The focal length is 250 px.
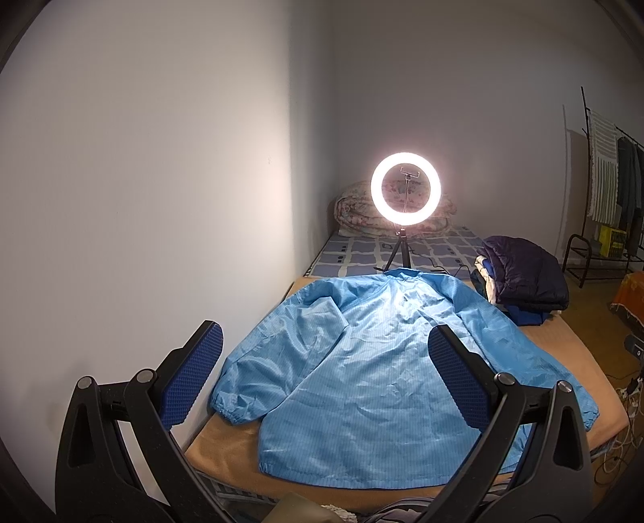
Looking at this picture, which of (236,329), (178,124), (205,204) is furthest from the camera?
(236,329)

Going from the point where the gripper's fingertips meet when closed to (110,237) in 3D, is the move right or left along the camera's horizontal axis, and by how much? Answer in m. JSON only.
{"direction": "left", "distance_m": 0.268}

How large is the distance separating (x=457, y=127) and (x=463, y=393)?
2.095 m

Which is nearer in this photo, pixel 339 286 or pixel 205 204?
pixel 205 204

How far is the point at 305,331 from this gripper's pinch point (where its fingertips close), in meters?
0.544

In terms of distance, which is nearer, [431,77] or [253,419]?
[253,419]

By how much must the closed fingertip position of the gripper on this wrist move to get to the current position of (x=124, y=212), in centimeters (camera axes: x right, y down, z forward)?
(-26.2, -9.4, 12.4)

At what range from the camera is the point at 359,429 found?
372mm

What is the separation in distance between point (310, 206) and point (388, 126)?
1.088 meters

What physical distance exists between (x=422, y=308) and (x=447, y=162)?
1.468m

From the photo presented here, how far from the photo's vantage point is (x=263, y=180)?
66.1cm

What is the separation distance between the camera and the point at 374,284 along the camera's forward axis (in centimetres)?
84.7

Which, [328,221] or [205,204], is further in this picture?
[328,221]

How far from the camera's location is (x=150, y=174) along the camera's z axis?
0.952 feet

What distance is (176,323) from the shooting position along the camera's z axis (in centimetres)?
36.3

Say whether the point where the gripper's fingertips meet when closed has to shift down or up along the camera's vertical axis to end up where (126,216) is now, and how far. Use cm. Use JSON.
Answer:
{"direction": "up", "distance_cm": 8.8}

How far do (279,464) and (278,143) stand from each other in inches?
32.31

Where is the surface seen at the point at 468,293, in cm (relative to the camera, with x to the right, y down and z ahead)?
(47.9, 12.1, 71.3)

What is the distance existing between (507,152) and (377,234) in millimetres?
1435

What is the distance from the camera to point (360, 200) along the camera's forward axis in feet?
4.643

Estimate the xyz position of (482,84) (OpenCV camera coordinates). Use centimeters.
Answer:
(132.5, -142.0, 137.0)

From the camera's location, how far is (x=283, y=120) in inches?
29.74

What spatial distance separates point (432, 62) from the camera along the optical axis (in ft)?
4.545

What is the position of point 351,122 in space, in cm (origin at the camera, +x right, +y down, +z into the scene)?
(22.6, -100.5, 168.6)

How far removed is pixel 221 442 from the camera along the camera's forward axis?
33.4cm

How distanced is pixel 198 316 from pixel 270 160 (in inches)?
19.13

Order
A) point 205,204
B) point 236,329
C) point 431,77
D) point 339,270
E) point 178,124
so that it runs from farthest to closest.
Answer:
point 431,77, point 339,270, point 236,329, point 205,204, point 178,124
